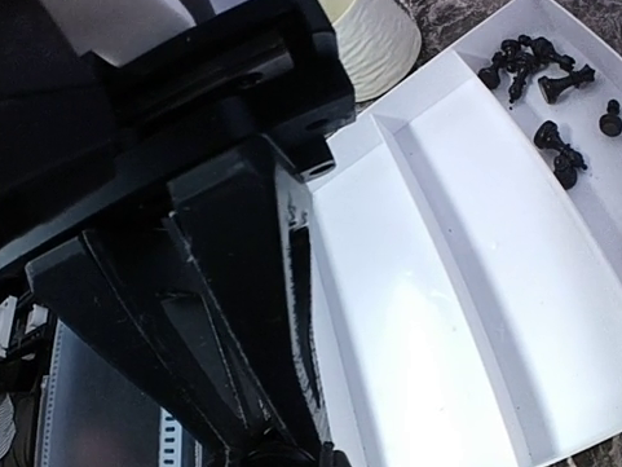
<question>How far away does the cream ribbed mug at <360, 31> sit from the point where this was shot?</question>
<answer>31.7 centimetres</answer>
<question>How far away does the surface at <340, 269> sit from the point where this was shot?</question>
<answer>33.2 centimetres</answer>
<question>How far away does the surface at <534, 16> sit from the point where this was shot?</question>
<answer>27.2 centimetres</answer>
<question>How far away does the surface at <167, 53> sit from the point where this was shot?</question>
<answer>7.8 centimetres</answer>
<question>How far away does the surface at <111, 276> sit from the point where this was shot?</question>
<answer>8.0 centimetres</answer>
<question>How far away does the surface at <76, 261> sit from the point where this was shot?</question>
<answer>7.9 centimetres</answer>
